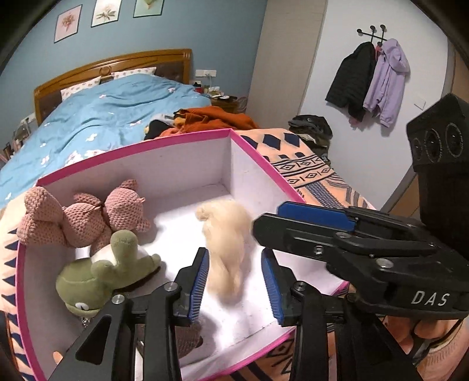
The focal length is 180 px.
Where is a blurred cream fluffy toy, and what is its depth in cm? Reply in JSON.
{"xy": [226, 252], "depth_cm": 18.0}
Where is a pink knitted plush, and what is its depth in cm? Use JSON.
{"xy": [85, 217], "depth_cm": 15.2}
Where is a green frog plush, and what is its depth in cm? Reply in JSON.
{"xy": [100, 273], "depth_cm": 12.6}
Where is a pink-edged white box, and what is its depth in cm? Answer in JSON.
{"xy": [188, 164], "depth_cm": 25.3}
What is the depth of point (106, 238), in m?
0.176
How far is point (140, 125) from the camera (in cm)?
69.9
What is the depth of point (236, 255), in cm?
18.5
